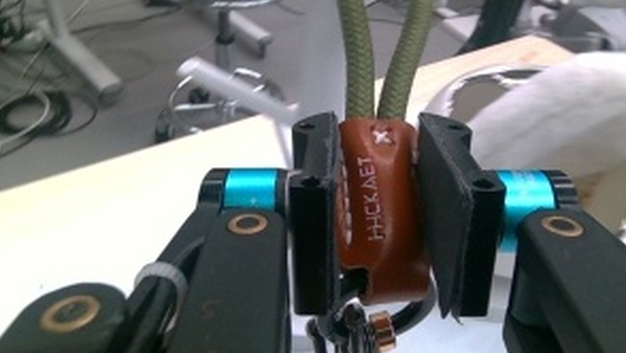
The estimated depth of the brown leather key fob seen at (377, 209) from the camera is 0.101 metres.
Of the point at (11, 122) and the point at (539, 43), the one with the larger depth is the point at (11, 122).
The Euclidean distance from the point at (52, 58) to the point at (480, 262) measures 1.830 metres.
